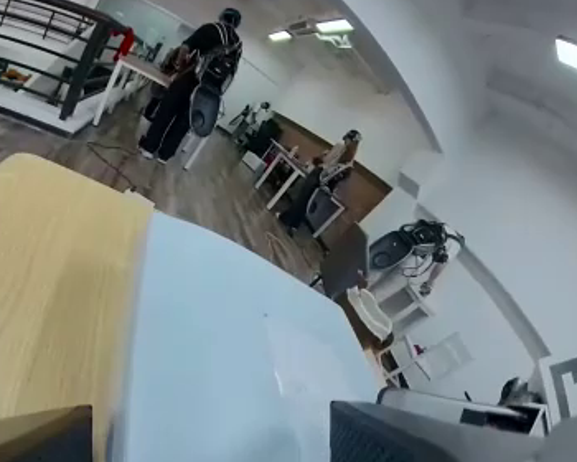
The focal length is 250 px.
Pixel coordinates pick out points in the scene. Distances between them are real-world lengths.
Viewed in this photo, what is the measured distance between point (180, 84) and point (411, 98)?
243.2cm

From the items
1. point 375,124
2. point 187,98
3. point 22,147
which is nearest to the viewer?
point 22,147

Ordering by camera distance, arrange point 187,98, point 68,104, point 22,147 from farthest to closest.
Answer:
point 187,98, point 68,104, point 22,147

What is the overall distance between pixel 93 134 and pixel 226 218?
5.244 ft

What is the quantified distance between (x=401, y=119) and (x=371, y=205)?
174.8cm

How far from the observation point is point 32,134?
130.6 centimetres

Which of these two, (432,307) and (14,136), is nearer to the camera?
(14,136)

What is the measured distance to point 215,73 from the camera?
2.093 meters

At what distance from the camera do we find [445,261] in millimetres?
2387

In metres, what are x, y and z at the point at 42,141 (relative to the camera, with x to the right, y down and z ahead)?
(-1.798, -0.832, 1.338)

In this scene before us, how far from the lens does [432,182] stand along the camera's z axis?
3.466m

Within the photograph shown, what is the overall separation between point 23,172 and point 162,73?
3.139 meters

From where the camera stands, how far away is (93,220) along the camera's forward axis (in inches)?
7.94

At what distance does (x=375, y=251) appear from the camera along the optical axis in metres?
2.483

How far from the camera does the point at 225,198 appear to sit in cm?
298.1

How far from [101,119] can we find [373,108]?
15.661 ft

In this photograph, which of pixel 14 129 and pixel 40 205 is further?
pixel 14 129

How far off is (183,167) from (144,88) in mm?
4154

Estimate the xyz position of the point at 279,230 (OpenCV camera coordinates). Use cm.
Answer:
(-12.3, -1.5, 354.8)

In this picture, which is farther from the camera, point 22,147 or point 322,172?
point 322,172

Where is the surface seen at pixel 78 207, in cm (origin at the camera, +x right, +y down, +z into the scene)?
(-20.9, -3.6, 20.0)

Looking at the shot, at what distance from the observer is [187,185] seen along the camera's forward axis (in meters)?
2.498

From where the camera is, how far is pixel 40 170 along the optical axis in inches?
7.65
